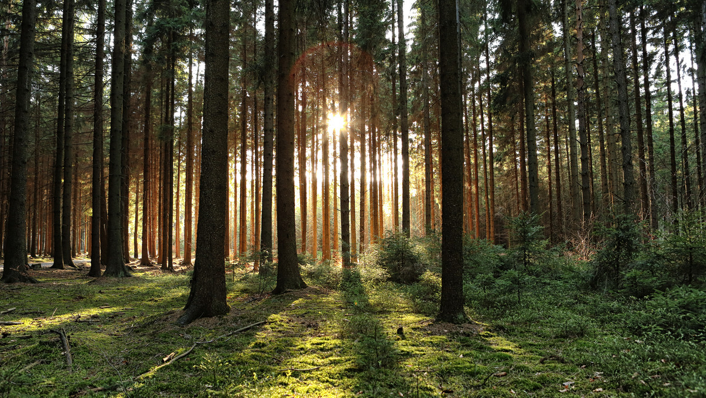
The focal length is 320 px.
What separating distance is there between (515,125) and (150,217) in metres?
29.0

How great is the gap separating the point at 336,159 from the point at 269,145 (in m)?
11.4

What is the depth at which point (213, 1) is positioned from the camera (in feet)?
21.2

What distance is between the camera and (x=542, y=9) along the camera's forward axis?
13391mm

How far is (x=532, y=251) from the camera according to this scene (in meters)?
7.61

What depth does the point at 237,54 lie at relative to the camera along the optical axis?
18656mm

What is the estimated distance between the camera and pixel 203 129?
6.39 meters

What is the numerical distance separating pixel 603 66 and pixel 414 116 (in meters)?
9.74

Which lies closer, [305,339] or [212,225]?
[305,339]

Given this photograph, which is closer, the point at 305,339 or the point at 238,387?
the point at 238,387

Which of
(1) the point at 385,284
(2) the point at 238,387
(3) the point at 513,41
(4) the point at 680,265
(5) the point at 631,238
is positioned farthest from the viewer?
(3) the point at 513,41

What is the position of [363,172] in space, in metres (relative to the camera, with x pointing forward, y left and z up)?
(18.41, -0.62, 1.50)

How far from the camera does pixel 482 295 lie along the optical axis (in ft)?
24.5

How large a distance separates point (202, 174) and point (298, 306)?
3563 millimetres

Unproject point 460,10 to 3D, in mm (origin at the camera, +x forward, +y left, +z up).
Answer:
(13172, -4435, 7722)

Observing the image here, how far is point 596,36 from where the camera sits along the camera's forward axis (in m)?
17.6

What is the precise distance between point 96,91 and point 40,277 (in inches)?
300

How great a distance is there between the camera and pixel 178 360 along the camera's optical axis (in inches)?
163

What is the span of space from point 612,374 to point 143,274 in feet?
54.0

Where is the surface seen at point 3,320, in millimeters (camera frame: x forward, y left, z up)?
(5730, 6241, -2171)

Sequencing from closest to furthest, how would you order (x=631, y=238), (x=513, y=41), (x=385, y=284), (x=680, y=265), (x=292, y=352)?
(x=292, y=352)
(x=680, y=265)
(x=631, y=238)
(x=385, y=284)
(x=513, y=41)

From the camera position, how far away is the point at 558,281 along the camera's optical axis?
7.84 meters

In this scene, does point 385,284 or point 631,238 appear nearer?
point 631,238
